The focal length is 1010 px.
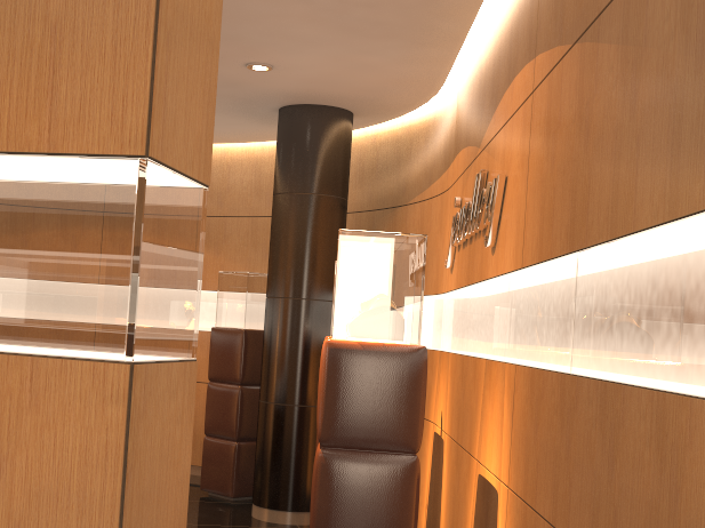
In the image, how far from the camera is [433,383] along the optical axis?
7.31 meters

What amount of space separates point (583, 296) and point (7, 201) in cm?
192

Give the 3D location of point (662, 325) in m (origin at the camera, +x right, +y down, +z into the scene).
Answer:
(0.74, 0.15, 2.49)

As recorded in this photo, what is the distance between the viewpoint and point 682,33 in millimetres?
2500

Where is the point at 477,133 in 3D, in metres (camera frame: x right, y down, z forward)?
(0.72, -0.76, 6.04)

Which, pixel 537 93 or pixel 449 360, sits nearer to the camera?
pixel 537 93

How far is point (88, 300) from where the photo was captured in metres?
1.97

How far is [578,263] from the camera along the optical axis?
336 centimetres

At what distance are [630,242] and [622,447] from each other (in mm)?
550

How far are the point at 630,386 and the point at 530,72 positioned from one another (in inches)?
82.6

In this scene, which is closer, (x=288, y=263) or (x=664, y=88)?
(x=664, y=88)

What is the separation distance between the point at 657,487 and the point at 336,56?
15.4ft

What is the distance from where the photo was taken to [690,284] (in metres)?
2.32

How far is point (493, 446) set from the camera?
4.70 meters

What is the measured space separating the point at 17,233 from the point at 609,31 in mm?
1979

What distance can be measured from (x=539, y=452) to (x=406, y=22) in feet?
9.80

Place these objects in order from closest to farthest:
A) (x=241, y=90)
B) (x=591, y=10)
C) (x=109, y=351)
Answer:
(x=109, y=351) < (x=591, y=10) < (x=241, y=90)

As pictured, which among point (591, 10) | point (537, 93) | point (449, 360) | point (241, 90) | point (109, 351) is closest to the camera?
point (109, 351)

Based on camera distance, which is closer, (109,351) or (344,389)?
(109,351)

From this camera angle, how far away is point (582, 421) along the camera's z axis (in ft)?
10.3

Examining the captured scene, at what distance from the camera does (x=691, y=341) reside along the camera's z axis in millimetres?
2286

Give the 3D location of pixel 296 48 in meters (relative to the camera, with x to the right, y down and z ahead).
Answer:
(-0.36, -1.37, 6.49)

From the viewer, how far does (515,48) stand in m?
4.89
